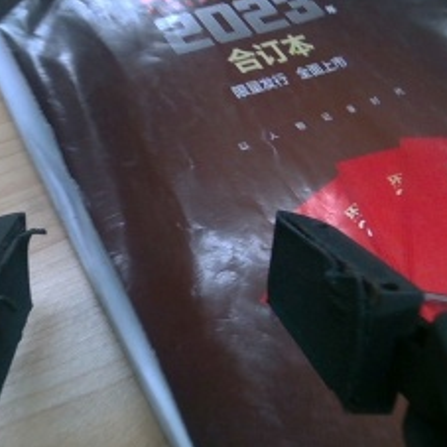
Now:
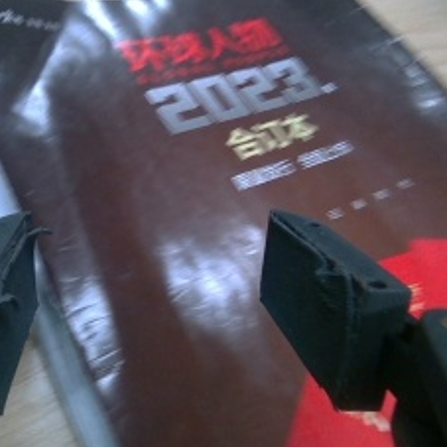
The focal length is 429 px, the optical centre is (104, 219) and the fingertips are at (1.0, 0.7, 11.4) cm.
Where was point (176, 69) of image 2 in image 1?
[183, 0]
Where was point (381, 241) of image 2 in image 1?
[369, 139]
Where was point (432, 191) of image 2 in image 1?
[428, 96]
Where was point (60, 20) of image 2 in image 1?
out of view
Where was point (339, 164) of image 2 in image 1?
[336, 75]
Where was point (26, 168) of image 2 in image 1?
[51, 89]
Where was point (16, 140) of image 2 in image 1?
[42, 65]
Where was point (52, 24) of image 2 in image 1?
out of view
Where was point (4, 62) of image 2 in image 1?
out of view
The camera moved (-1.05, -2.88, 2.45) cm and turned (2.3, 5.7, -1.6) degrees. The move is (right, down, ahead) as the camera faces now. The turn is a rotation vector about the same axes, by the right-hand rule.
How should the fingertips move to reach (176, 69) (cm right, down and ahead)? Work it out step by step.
Same point in image 1: (183, 0)
Lens distortion: small
Corrected for the turn = (183, 0) rotated by (-2.3, -5.7, 1.6) degrees = (144, 26)
Disparity in y = 26 - 69 = -43 px
Pixels from centre = 26 - 219 = -193 px
Depth = (focal length * move down - pixels from centre * move ahead) / disparity = (429 * (-2.88) - (-193) * 2.45) / (-43) = (-1235.52 - (-472.85)) / (-43) = -762.67 / (-43) = 17.7 cm
Right of the camera = (x - centre x) * depth / focal length = (176 - 104) * 17.7 / 429 = 3.0 cm
Down from the camera = (y - centre y) * depth / focal length = (69 - 219) * 17.7 / 429 = -6.2 cm
From the fingertips = (right, down, depth) - fingertips = (3.0, -6.2, 17.7) - (1.0, 0.7, 11.4) = (2.0, -6.9, 6.3) cm
Between the fingers? no
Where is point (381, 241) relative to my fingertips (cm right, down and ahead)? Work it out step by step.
Same point in image 1: (369, 139)
Lens distortion: small
Corrected for the turn = (369, 139) rotated by (-2.3, -5.7, 1.6) degrees = (314, 167)
Disparity in y = 167 - 241 = -74 px
Pixels from centre = 167 - 219 = -52 px
Depth = (focal length * move down - pixels from centre * move ahead) / disparity = (429 * (-2.88) - (-52) * 2.45) / (-74) = (-1235.52 - (-127.4)) / (-74) = -1108.12 / (-74) = 15.0 cm
Right of the camera = (x - centre x) * depth / focal length = (381 - 104) * 15.0 / 429 = 9.7 cm
Down from the camera = (y - centre y) * depth / focal length = (241 - 219) * 15.0 / 429 = 0.8 cm
From the fingertips = (right, down, depth) - fingertips = (9.7, 0.8, 15.0) - (1.0, 0.7, 11.4) = (8.7, 0.1, 3.6) cm
Between the fingers? no
